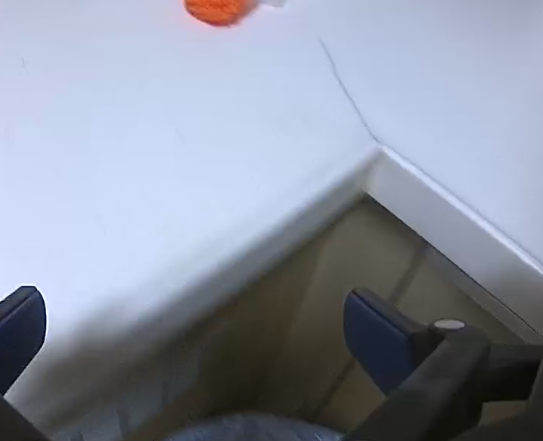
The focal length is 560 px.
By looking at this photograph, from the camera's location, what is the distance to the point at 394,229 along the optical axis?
1.262 feet

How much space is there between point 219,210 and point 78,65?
14.8 centimetres

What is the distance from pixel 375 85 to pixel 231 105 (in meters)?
0.105

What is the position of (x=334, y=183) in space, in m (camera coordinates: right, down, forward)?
(0.034, -0.020, 0.307)

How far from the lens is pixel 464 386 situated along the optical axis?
8.3 centimetres

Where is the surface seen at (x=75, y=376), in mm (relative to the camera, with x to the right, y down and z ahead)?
(-79, 66, 217)

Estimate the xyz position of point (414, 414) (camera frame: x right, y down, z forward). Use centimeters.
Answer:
(2.1, 2.7, 7.5)

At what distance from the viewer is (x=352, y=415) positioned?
55.3 cm

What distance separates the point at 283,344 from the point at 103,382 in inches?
14.19

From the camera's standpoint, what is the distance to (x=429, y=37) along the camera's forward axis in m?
0.427

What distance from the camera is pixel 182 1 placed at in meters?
0.385

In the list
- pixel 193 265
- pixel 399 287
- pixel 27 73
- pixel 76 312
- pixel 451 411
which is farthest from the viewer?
pixel 399 287

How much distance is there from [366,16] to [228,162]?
21.2cm

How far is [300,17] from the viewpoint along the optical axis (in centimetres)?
41.5

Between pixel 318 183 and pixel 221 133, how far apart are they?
2.43 inches

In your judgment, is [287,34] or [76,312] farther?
[287,34]

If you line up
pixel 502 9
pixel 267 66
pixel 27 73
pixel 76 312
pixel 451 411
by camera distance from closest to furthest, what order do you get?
pixel 451 411
pixel 76 312
pixel 27 73
pixel 267 66
pixel 502 9

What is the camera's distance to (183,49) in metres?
0.364

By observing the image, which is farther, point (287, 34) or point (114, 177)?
point (287, 34)

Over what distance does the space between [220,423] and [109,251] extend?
0.247 m

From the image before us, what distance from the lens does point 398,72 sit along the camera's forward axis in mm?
384

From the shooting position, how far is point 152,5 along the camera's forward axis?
0.396 metres

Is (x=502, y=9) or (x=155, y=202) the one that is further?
(x=502, y=9)
